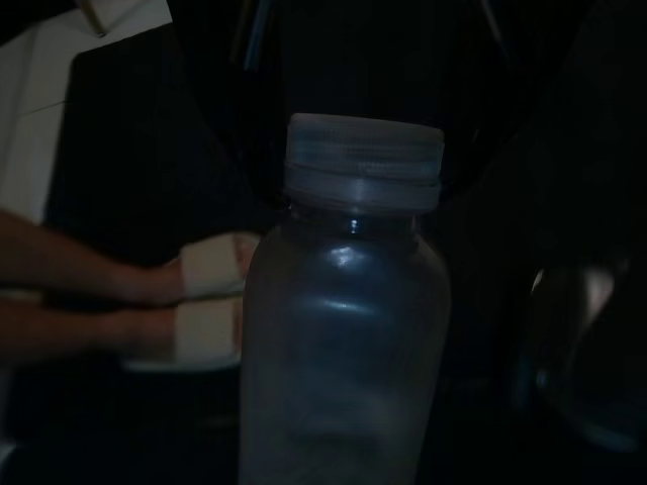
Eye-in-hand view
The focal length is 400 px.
[INFO] the point at <363, 218> depth: 8 cm.
[INFO] distance from camera to the point at <42, 44>: 84 cm.
[INFO] camera-nearest of the point at <246, 28> and the point at <16, 238>: The point at <246, 28>.
[INFO] nearer item, the point at <348, 224> vs the point at <182, 275>: The point at <348, 224>.
[INFO] the point at <412, 172> z distance from camera: 8 cm.
[INFO] real distance the point at <246, 28> to the point at <182, 275>: 47 cm.
[INFO] distance between the point at <363, 218> and the point at <16, 238>: 42 cm.
